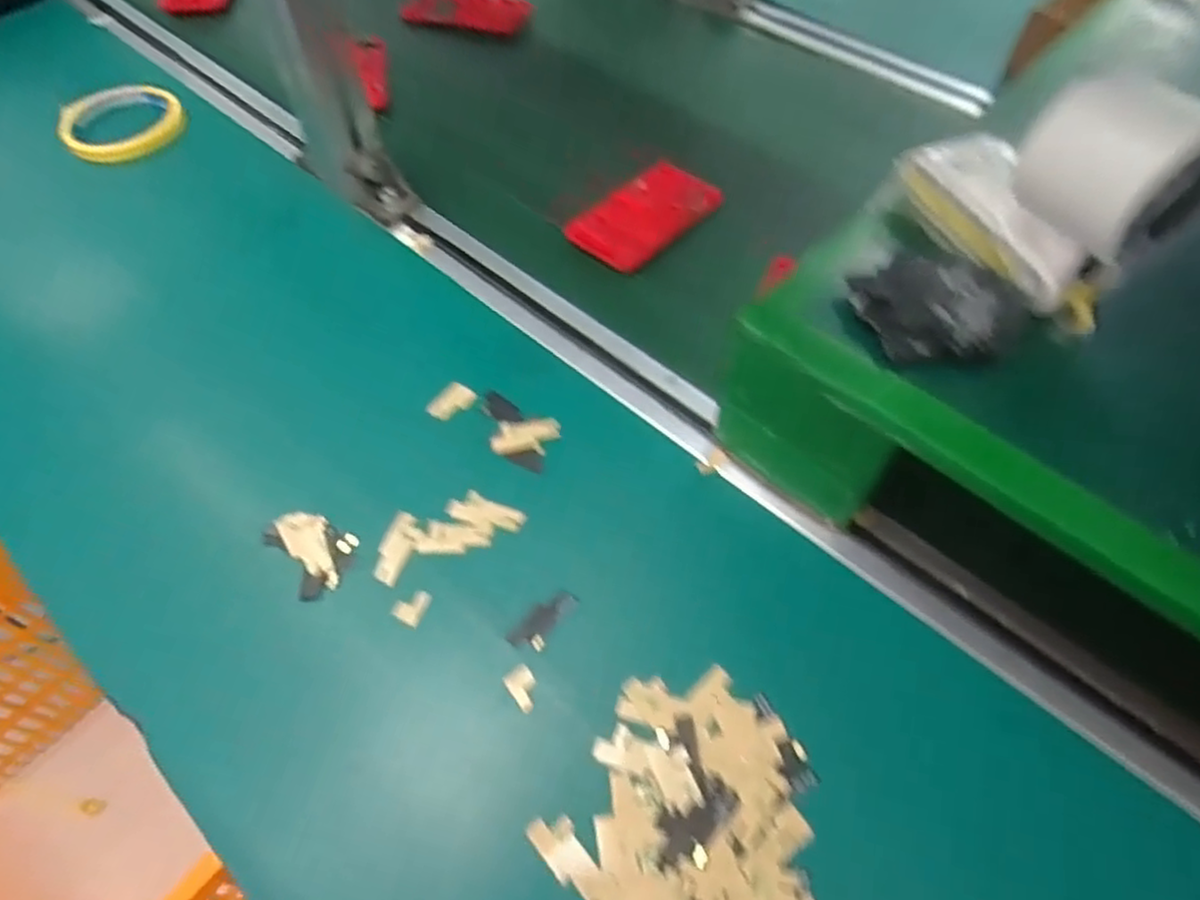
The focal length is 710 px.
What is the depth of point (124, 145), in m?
0.589
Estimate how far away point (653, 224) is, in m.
0.523
